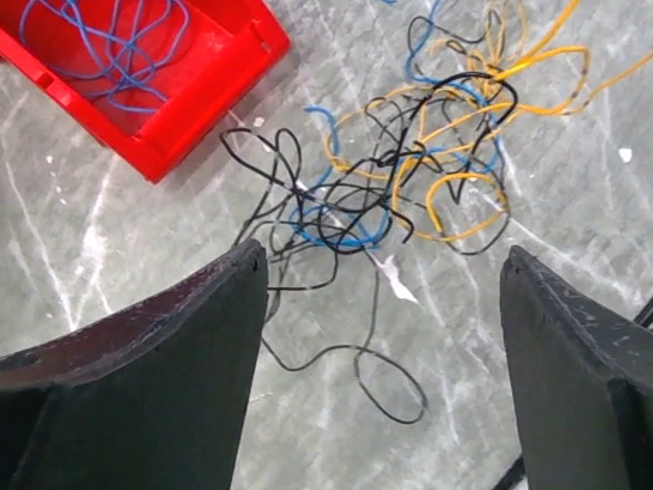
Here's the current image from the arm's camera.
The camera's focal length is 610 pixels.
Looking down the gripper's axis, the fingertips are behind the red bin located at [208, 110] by 17.6 centimeters.
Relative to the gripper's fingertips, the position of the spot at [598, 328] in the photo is lower.
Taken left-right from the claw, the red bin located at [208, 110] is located 11.3 centimeters left.
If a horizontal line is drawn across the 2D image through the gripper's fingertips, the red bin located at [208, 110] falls above it.
